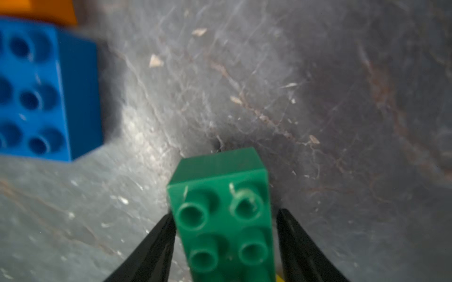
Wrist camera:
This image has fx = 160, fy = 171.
> Suppose the orange brick at (54, 11) gets bumped leftward in the photo. Does that move it toward the centre?
no
> Which of the image's two halves, right or left, should you print if you want the blue brick at (50, 127) in the print?
left
